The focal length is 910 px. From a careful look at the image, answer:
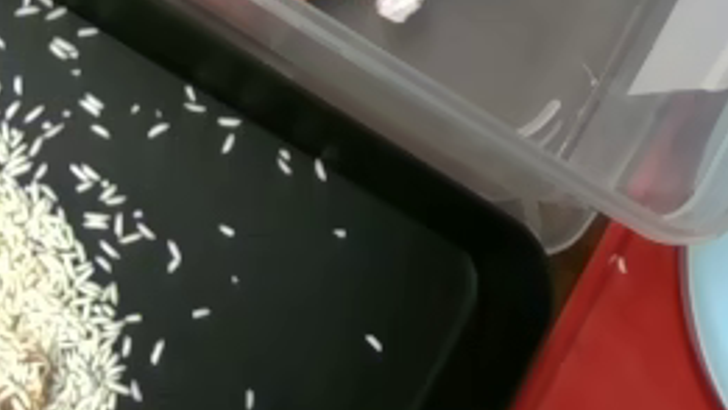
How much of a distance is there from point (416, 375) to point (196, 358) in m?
0.070

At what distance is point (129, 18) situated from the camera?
0.873 feet

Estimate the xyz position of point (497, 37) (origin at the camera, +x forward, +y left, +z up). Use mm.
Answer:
(299, -45, 56)

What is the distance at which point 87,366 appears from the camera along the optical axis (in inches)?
10.77

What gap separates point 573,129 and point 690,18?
5.3cm

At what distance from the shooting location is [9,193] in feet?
0.884

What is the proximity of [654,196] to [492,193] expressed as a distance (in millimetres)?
74

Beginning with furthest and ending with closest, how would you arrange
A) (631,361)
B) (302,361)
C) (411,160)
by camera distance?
(631,361) > (302,361) > (411,160)

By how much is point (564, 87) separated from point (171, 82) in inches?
5.07

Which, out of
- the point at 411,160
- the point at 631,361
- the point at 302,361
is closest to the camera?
the point at 411,160

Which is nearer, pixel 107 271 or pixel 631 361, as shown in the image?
pixel 107 271

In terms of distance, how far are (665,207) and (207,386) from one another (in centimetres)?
14.8

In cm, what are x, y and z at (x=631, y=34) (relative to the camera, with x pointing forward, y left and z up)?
(30.4, -9.2, 5.9)

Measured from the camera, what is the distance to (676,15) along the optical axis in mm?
286

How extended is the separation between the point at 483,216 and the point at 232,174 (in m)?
0.078

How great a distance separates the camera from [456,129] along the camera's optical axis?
206 mm

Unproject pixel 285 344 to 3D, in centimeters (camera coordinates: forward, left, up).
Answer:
(28.7, 2.4, -4.3)

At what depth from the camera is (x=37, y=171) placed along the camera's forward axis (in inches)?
10.70

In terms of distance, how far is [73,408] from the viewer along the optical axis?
27.3 centimetres

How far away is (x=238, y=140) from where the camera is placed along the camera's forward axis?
0.931ft

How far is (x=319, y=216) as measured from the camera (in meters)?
0.289
